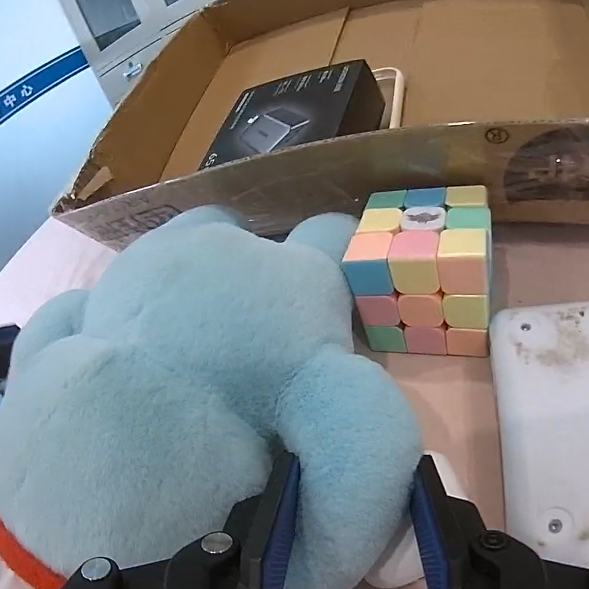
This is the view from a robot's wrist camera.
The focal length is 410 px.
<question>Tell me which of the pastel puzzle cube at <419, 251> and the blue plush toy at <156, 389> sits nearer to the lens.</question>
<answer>The blue plush toy</answer>
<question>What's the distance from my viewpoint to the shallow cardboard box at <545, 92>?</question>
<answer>232 millimetres</answer>
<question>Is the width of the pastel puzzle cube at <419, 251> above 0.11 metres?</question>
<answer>No</answer>
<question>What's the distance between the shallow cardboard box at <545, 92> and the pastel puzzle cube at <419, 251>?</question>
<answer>208 millimetres</answer>
